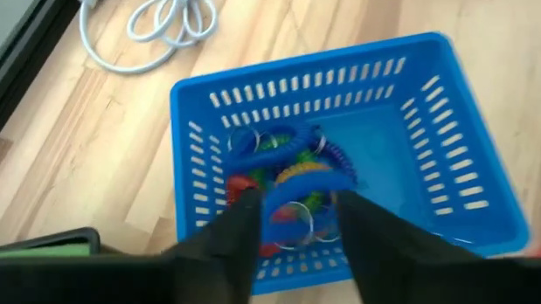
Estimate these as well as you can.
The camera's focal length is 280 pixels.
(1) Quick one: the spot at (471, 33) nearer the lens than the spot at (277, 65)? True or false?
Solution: False.
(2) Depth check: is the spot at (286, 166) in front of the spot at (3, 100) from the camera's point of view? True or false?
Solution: True.
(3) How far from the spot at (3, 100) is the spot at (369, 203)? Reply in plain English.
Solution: Roughly 28.7 centimeters in a straight line.
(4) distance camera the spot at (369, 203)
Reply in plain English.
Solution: It's roughly 8.8 centimeters from the lens.
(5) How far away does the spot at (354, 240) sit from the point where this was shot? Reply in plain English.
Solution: Depth: 8.7 centimeters.
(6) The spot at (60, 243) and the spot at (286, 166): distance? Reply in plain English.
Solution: approx 12.6 centimeters
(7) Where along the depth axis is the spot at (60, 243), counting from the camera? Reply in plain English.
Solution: Approximately 14.0 centimeters.
